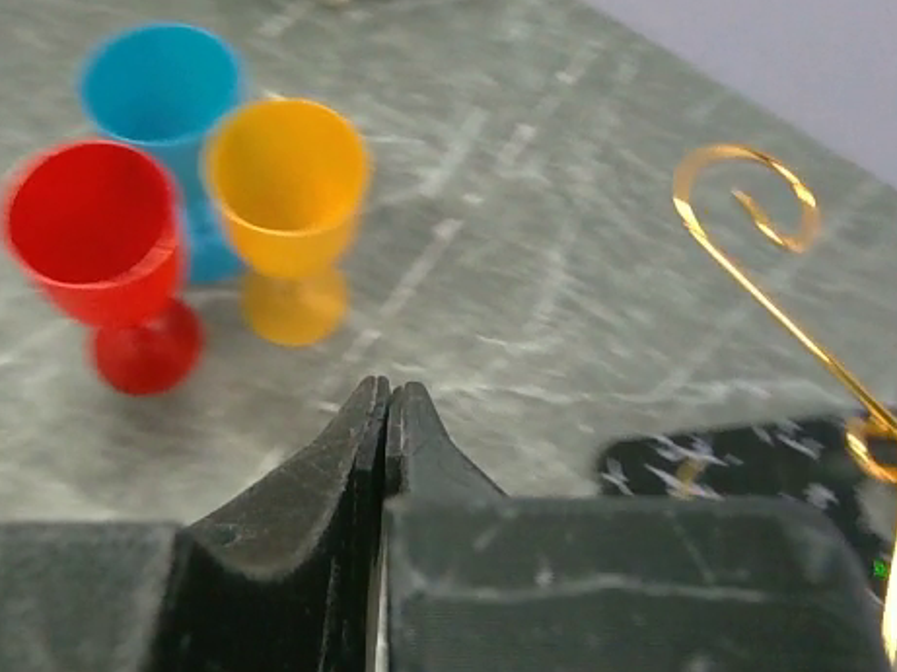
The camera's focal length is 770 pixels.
The red plastic goblet is the target. Which way does the yellow cup have to move in the image to reach it, right or left? -> left
Is the red plastic goblet too wide for fingers limited to a 18 centimetres opening? -> no
